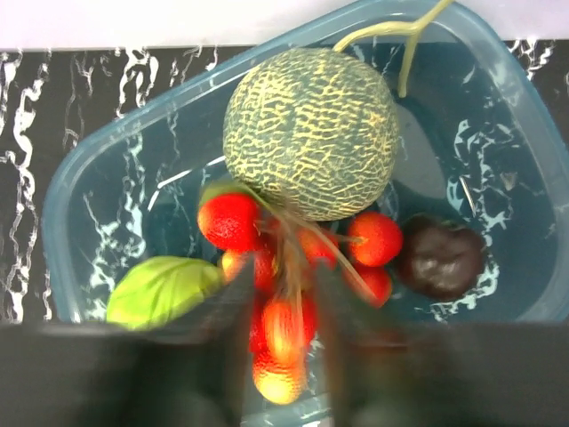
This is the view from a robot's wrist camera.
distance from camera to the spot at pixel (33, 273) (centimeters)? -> Its depth is about 36.3 cm.
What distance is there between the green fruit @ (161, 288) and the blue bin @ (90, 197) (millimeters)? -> Around 175 mm, point to point.
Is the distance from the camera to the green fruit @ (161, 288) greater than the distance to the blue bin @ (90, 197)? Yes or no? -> no
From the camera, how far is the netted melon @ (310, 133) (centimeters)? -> It's about 19.3 cm away.
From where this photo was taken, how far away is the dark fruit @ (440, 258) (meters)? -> It's 0.239 m away.
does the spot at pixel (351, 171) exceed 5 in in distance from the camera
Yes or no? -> yes
